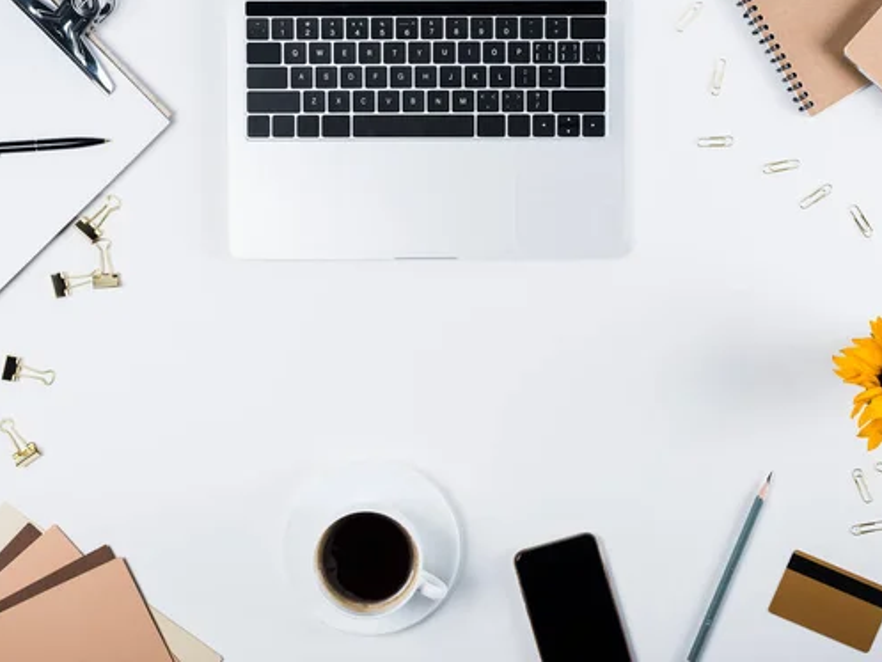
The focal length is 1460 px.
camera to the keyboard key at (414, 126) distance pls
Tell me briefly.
Approximately 111.0 cm.
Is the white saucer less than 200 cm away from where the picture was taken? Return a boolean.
true
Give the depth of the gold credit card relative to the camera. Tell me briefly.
Roughly 114.9 cm from the viewpoint.
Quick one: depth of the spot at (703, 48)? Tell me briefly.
About 113.5 cm from the camera.
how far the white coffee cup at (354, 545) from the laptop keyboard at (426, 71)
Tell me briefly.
36.8 cm
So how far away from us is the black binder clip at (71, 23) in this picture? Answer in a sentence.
I'd estimate 110.8 cm.
